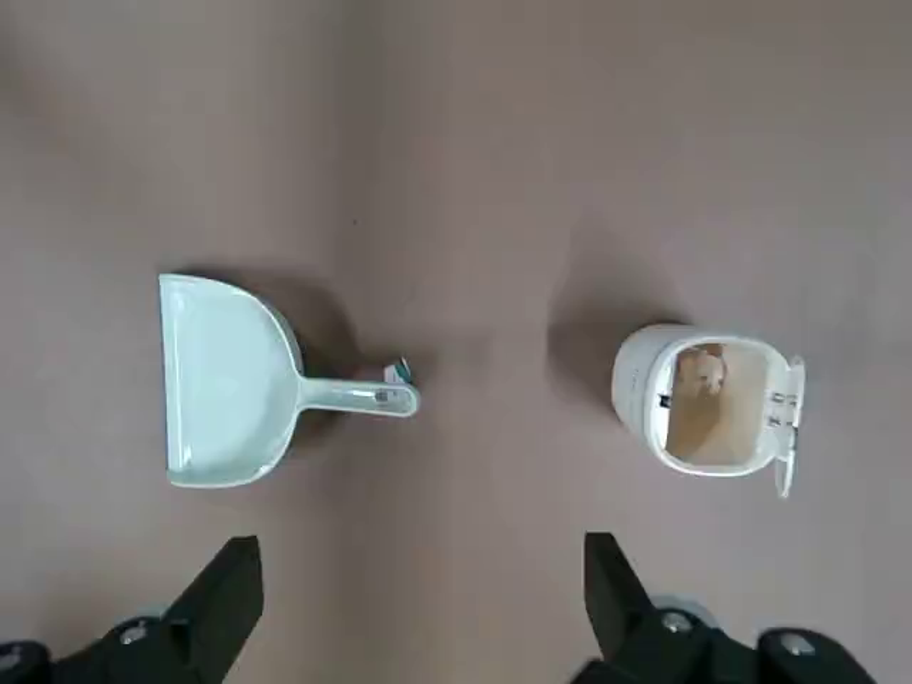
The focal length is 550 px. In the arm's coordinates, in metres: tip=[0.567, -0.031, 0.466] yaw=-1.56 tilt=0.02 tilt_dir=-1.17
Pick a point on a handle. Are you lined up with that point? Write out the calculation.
Handle: at (391, 399)
Where the gripper would land: (445, 348)
Error right in the picture ~ -0.056 m
Error up in the picture ~ -0.046 m
Picture right, in the arm's axes = (cos(yaw), sin(yaw)) = (cos(-1.56), sin(-1.56)) = (0.011, -1.000)
Picture up, in the arm's axes = (-sin(yaw), cos(yaw)) = (1.000, 0.011)
Move = error right * picture right + error up * picture up = -0.056 * (0.011, -1.000) + (-0.046) * (1.000, 0.011) = (-0.047, 0.055) m
Target = tip + move = (0.567, -0.031) + (-0.047, 0.055) = (0.520, 0.024) m
Distance to move = sqrt((-0.047)**2 + 0.055**2) = 0.072 m
Lined up (within 0.02 m)? 0.072 >= 0.02, so no
